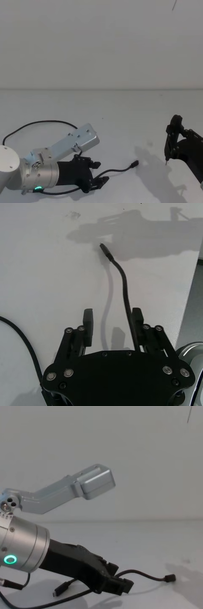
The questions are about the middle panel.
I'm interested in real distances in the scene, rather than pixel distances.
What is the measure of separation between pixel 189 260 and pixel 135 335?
141 millimetres

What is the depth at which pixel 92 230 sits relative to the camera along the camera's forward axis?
10.29 inches

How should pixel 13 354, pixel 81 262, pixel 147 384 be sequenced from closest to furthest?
1. pixel 147 384
2. pixel 13 354
3. pixel 81 262

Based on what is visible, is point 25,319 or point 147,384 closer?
point 147,384

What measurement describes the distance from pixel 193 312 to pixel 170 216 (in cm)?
90.4

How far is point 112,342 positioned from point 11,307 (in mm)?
145

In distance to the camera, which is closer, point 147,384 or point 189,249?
point 147,384

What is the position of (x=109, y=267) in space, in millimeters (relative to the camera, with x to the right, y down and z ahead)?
(11, -50, 230)

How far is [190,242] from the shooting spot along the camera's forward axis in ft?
0.746

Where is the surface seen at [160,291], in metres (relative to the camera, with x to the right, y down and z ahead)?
(0.074, -0.016, 0.205)

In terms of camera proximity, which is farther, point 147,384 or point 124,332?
point 124,332

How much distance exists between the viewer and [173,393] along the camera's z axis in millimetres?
88

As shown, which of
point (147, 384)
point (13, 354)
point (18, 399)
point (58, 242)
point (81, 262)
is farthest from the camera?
point (58, 242)

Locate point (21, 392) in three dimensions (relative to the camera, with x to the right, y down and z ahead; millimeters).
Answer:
(-89, 98, 185)

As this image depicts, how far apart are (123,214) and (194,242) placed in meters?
0.118

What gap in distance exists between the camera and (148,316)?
0.196 metres

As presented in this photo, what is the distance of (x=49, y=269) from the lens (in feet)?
0.803

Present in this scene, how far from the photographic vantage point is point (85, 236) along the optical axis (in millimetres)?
259

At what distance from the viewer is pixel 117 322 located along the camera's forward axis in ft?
0.652

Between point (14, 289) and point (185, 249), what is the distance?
0.245 meters

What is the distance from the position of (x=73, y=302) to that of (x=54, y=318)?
31mm

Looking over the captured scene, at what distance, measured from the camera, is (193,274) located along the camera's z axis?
0.208 metres

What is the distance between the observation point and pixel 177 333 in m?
0.184
